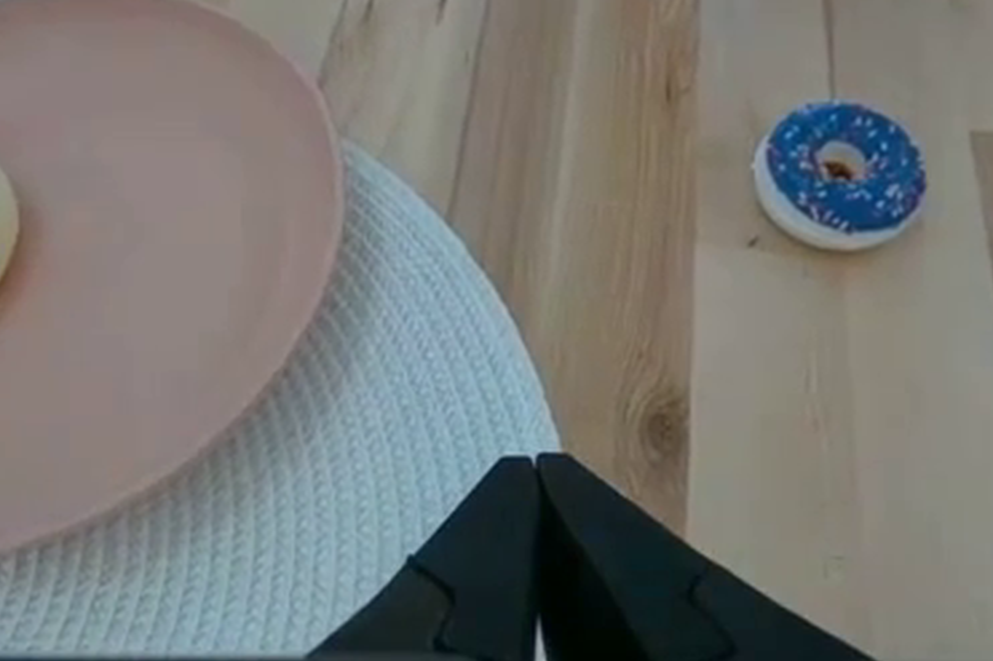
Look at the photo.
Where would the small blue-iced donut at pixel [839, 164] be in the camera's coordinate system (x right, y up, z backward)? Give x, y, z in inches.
(4.4, 2.2, -10.1)
